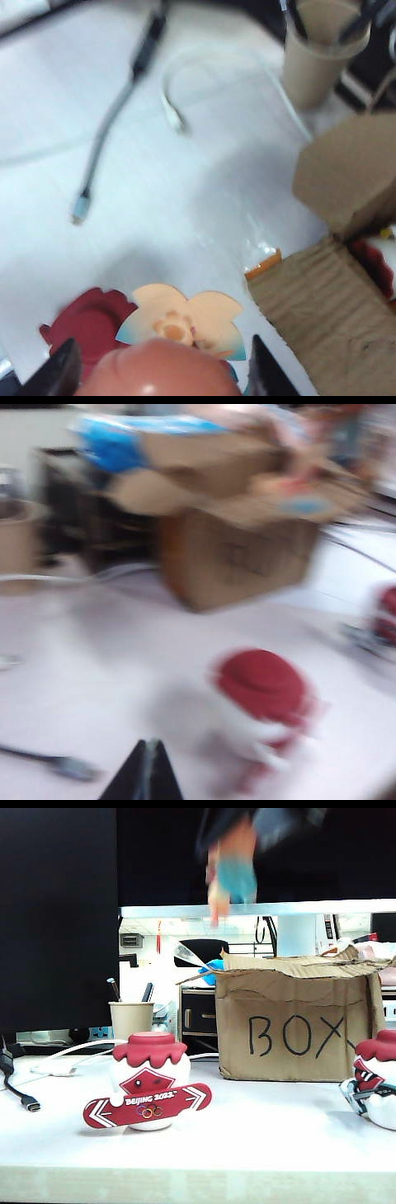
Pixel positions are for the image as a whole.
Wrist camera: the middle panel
Operator: how far left-right is the red-capped mascot at column 260, row 693 relative to the hand
Measure in m. Number only. Positive means left.
Robot: -0.053
Operator: left/right distance from the fingertips to the box at column 247, row 562
Measure in m. Number only. Use signs: + is left.
Robot: -0.072
Operator: Distance the end effector must still advance to draw even with the box at column 247, row 562 in m? Number only.
Robot: 0.324
